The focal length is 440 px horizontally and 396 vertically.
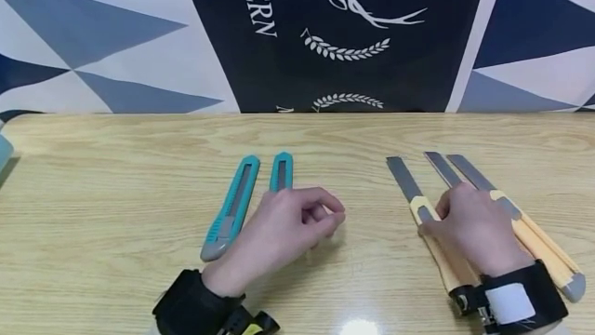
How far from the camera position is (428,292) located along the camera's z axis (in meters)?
0.469

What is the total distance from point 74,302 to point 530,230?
511mm

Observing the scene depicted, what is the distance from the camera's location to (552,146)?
55.4 centimetres

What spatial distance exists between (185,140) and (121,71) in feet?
0.412

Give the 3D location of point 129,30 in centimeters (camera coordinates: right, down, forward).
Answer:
(-18.5, -17.1, 52.4)

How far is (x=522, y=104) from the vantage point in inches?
22.52

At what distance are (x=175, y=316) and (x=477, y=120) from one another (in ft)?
1.537

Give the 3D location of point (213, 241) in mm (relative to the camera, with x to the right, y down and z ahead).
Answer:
(-94, 93, 527)

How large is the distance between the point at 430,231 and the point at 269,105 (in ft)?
1.013

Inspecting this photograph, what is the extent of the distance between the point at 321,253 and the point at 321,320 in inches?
3.20

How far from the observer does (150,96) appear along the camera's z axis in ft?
2.148

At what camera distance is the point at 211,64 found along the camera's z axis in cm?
57.7

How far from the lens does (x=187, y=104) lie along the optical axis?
659 mm

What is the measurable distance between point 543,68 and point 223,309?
0.463 m

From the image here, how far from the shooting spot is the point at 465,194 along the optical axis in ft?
1.392

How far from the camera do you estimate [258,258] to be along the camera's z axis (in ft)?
1.286

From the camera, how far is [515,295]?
341 mm

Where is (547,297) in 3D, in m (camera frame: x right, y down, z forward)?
(0.206, 0.120, 0.342)
